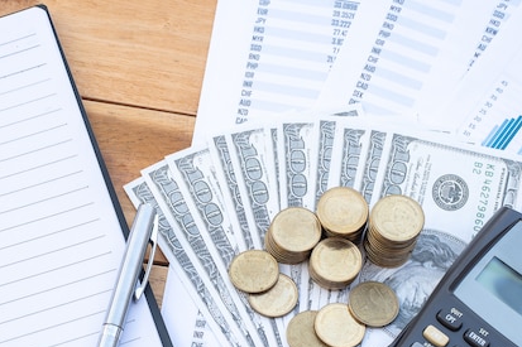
**What is the direct line distance between the gold coin near (335,263) and the pen clip near (149,261)?**
82 millimeters

**What is the direct line distance between the fanned stack of dollar bills near (296,176) and the silver pen near (110,340)?**
119 millimeters

**What is the direct line distance between pixel (129,11) and pixel (370,163)?**
138 millimeters

**What is the direct line distance between pixel (279,49) and pixel (391,59)?**
53 millimeters

**How far does the gold coin near (335,263) lie from the point of view of this shot?**
520 millimeters

**The silver pen near (110,340): less than 400 millimeters from camera?**
no

**Estimate depth: the pen clip near (149,261).**
526 millimeters

**What is the depth value of pixel (391,59)?**
559 millimeters

